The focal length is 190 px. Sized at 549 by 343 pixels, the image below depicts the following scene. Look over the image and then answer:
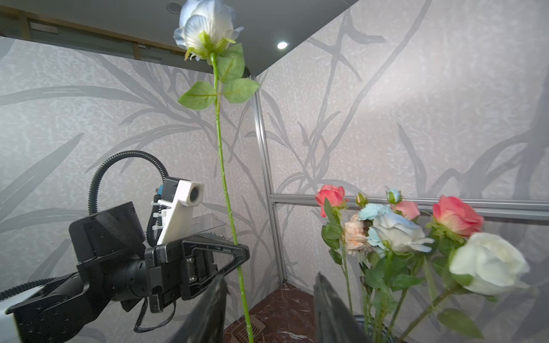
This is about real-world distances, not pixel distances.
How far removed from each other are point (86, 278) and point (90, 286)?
1.0cm

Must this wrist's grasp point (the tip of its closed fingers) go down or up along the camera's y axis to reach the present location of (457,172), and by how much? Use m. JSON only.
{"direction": "up", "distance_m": 0.052}

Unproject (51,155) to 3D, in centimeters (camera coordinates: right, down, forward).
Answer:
(-57.4, -4.4, 51.1)

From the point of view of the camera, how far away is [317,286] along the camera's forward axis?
0.085 metres

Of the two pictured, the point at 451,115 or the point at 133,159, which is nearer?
the point at 451,115

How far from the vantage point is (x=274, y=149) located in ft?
2.994

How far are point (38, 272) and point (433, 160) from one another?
1040mm

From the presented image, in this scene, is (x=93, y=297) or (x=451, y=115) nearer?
(x=93, y=297)

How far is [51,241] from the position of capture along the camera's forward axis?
1.657 ft

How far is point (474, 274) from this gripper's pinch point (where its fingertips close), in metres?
0.229

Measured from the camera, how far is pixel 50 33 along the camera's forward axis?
1.739 m

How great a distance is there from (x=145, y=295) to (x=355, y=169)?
622mm

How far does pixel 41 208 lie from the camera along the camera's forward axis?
1.629 feet

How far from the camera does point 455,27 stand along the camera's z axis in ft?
1.410

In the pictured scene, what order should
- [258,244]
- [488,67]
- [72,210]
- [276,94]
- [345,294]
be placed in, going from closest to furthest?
[488,67] → [72,210] → [345,294] → [276,94] → [258,244]

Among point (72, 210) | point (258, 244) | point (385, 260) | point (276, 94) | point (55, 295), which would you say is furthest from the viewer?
point (258, 244)

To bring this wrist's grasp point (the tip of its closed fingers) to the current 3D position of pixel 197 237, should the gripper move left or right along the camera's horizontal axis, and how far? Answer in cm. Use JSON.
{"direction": "left", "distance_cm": 9.1}

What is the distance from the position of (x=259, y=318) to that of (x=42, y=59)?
100.6 cm

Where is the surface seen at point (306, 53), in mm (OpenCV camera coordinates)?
(145, -411, 712)

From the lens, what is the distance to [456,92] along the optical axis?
1.458 ft

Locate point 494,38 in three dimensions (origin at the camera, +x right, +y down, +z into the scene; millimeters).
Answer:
(462, -256, 393)

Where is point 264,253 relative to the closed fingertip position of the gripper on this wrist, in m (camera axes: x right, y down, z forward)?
(-0.010, 0.318, 0.846)

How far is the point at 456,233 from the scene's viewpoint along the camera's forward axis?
0.335 metres

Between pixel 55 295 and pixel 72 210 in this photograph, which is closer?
pixel 55 295

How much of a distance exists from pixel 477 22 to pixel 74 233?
2.610 feet

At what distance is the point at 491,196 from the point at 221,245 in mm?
587

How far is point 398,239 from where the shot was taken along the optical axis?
30.5 cm
